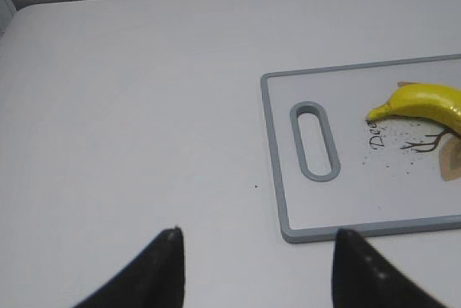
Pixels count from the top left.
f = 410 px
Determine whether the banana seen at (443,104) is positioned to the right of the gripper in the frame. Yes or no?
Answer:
yes
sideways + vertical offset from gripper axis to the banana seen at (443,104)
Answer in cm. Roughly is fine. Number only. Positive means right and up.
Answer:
(19, -3)
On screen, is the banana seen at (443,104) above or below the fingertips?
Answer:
above
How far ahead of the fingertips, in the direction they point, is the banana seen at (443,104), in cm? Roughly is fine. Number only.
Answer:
31
